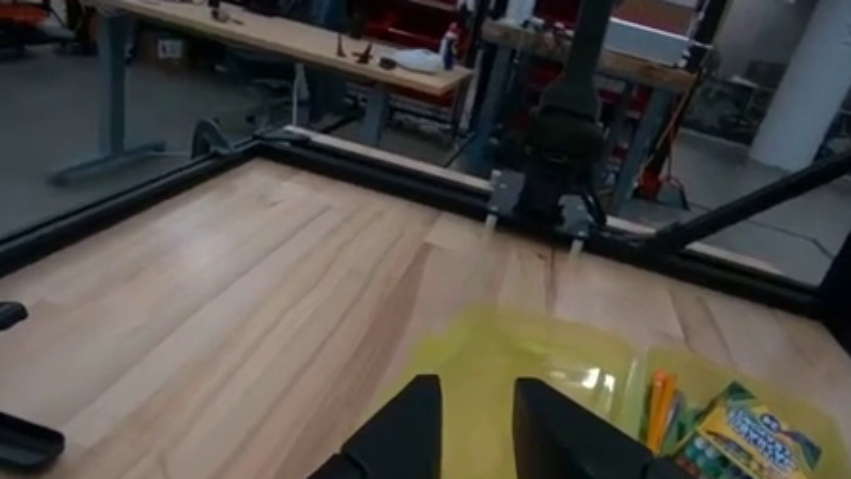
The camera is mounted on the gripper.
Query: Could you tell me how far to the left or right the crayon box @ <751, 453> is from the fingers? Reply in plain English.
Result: The lateral shift required before the jaws line up with the crayon box @ <751, 453> is 192 millimeters right.
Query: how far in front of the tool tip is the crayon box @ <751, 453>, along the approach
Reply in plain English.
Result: Counting only the direction the gripper points, the crayon box @ <751, 453> is ahead of the jaw tips by 236 millimeters.
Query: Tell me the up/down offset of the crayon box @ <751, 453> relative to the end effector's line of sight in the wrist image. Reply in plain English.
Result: To bring the jaws onto the crayon box @ <751, 453> vertically in the wrist view, the gripper should travel 165 millimeters down.
